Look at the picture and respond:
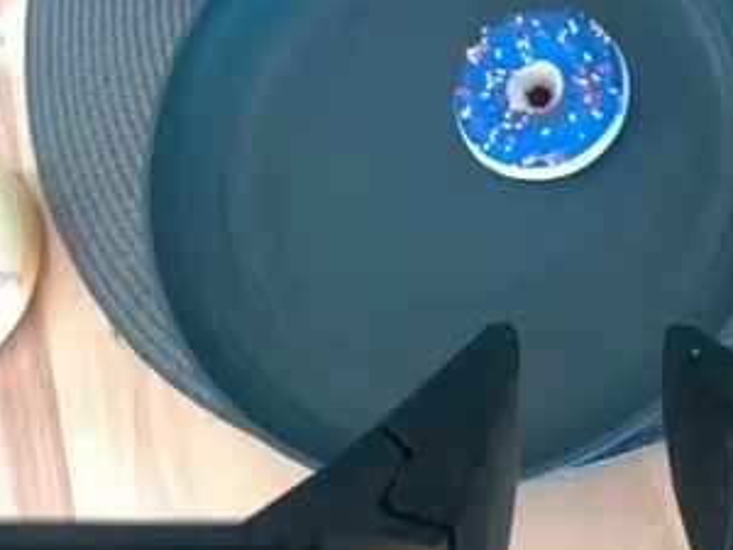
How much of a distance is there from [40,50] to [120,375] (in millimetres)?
141

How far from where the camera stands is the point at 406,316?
238 millimetres

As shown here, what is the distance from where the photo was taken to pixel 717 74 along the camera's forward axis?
0.201 m

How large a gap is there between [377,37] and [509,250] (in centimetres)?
8.7

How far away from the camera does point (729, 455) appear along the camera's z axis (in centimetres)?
7.6

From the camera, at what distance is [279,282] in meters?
0.255

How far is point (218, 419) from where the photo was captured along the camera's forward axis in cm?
27.3

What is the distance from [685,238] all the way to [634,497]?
0.231 ft

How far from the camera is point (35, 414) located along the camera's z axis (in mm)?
311

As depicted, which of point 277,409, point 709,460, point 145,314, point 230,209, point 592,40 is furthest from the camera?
point 145,314

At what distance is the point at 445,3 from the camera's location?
0.825ft

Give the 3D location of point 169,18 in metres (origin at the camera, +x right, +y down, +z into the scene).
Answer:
(-0.072, -0.097, 0.313)

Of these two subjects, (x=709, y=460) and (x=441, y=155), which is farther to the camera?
(x=441, y=155)

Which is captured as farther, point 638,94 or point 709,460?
point 638,94

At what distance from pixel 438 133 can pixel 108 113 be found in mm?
139

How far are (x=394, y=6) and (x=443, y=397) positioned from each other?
20.4 centimetres

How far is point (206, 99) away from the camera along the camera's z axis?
0.853 ft

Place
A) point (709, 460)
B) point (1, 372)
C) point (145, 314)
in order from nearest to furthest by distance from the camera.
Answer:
1. point (709, 460)
2. point (145, 314)
3. point (1, 372)

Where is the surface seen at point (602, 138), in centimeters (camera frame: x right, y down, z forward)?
(6.2, -3.6, 20.1)

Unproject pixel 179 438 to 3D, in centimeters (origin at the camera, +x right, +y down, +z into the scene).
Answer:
(-5.9, 5.3, 27.9)

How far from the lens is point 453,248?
236 mm

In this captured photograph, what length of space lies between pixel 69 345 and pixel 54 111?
0.306ft

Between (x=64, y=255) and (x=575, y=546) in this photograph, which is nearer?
(x=575, y=546)
